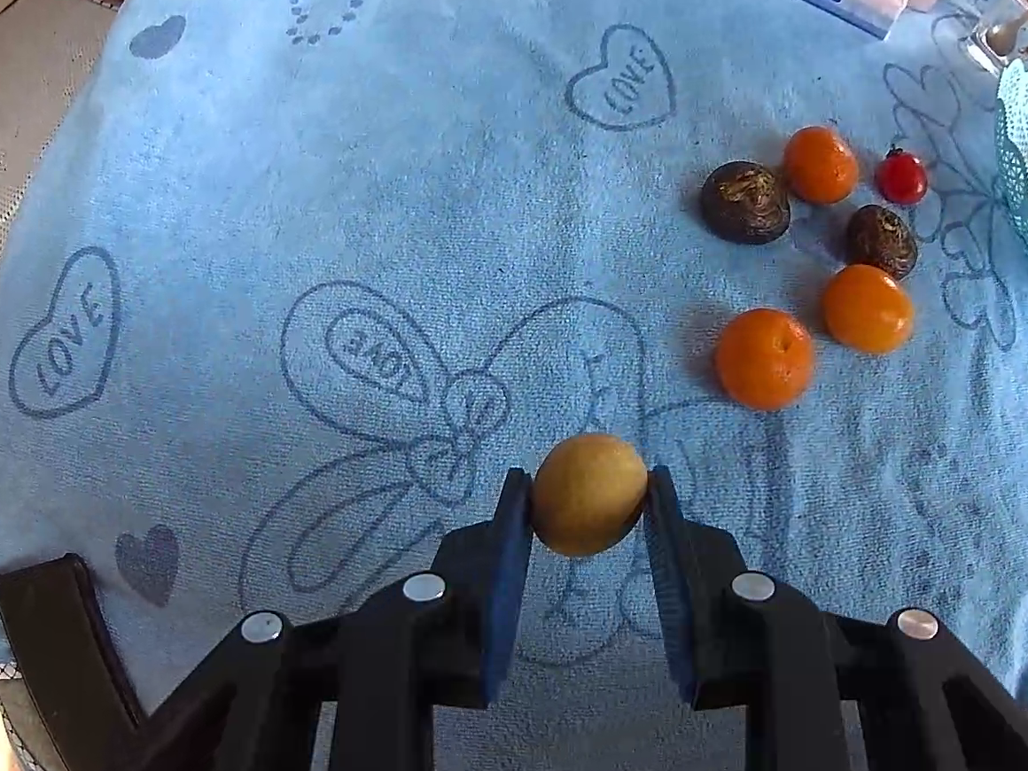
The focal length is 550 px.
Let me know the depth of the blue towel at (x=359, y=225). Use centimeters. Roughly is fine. 22 cm
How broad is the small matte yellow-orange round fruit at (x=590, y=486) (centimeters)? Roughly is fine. 2 cm
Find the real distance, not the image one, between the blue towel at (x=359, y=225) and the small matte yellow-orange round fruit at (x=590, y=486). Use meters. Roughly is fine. 0.17 m
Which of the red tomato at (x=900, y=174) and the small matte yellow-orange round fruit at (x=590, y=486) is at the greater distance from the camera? the red tomato
